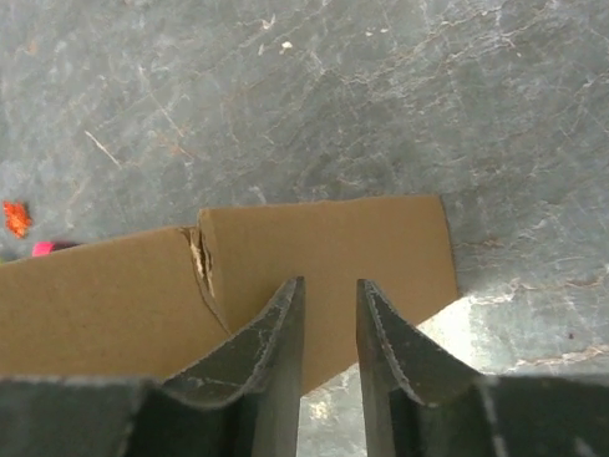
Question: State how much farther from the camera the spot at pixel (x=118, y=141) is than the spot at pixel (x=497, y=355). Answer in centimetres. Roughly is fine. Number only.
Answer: 19

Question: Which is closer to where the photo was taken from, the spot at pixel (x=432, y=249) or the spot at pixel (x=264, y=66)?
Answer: spot at pixel (x=432, y=249)

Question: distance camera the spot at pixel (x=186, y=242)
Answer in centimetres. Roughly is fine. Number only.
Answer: 14

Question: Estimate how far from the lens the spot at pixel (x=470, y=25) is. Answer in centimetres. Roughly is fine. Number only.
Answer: 26

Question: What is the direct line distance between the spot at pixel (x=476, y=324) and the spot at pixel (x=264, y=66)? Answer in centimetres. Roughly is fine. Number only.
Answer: 22

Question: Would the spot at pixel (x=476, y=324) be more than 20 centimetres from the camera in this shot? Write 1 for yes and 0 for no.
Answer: 1

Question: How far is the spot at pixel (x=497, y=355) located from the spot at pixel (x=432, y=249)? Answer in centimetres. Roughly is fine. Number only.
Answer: 7

